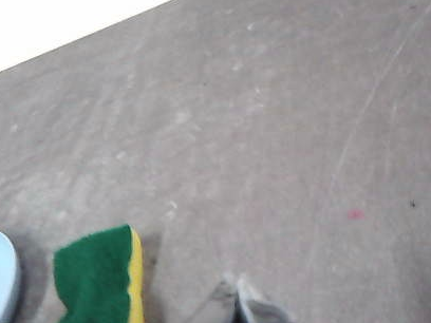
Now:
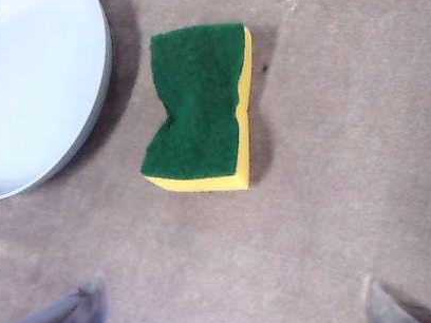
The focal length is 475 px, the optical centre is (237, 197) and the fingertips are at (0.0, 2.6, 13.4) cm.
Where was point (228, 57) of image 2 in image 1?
[119, 249]
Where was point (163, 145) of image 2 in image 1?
out of view
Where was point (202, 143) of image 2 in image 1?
[95, 314]
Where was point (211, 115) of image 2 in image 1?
[104, 294]
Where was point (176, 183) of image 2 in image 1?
out of view
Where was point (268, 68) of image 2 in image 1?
[157, 260]
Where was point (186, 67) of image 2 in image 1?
[83, 263]
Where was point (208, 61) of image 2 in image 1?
[102, 255]
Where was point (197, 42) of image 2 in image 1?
[92, 244]
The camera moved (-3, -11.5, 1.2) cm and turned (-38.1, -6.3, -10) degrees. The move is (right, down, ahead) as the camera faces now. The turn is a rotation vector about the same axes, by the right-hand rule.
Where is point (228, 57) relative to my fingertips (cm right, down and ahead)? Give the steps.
In image 1: (119, 249)
Lens distortion: small
Corrected for the turn = (119, 249) rotated by (38.1, 6.3, 10) degrees = (182, -116)
Disparity in y = -116 - 57 = -173 px
Pixels from centre = -116 - 197 = -313 px
Depth = (focal length · move down - pixels from centre · move ahead) / disparity = (475 · (-11.5) - (-313) · 1.2) / (-173) = (-5462.5 - (-375.6)) / (-173) = -5086.9 / (-173) = 29.4 cm
Right of the camera = (x - centre x) · depth / focal length = (228 - 237) · 29.4 / 475 = -0.6 cm
Down from the camera = (y - centre y) · depth / focal length = (57 - 197) · 29.4 / 475 = -8.7 cm
From the fingertips = (right, down, depth) - fingertips = (-0.6, -8.7, 29.4) - (0.0, 2.6, 13.4) = (-0.6, -11.3, 16.0) cm
Would the fingertips close on that exact spot? no
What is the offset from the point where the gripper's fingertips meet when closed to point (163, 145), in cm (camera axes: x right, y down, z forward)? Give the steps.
In image 1: out of view, so can't triangulate
Estimated depth ≈ 29.9 cm
Right of the camera = (x - centre x) · depth / focal length = (163 - 237) · 29.9 / 475 = -4.7 cm
Down from the camera = (y - centre y) · depth / focal length = (145 - 197) · 29.9 / 475 = -3.3 cm
From the fingertips = (right, down, depth) - fingertips = (-4.7, -3.3, 29.9) - (0.0, 2.6, 13.4) = (-4.7, -5.9, 16.5) cm
Would the fingertips close on that exact spot? no
